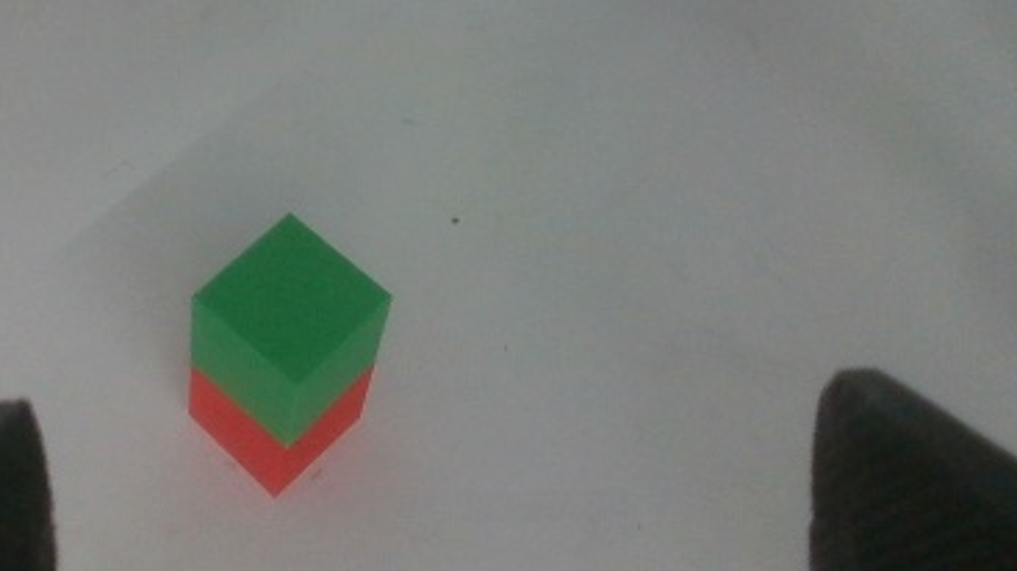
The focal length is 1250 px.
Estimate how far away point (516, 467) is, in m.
0.53
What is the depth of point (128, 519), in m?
0.49
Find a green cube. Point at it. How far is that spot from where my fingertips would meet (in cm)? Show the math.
Where the fingertips would meet: pixel (436, 491), depth ≈ 11.9 cm
Green cube: pixel (289, 311), depth ≈ 41.9 cm
Ahead = object depth − fingertip depth = 41.9 − 11.9 = 30.0 cm
Right of the fingertips ≈ -3.9 cm
Down from the fingertips ≈ 1.8 cm
Total distance = √(ahead² + right² + down²) = √(30.0² + (-3.9)² + 1.8²) = 30.3 cm
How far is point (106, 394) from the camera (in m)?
0.53
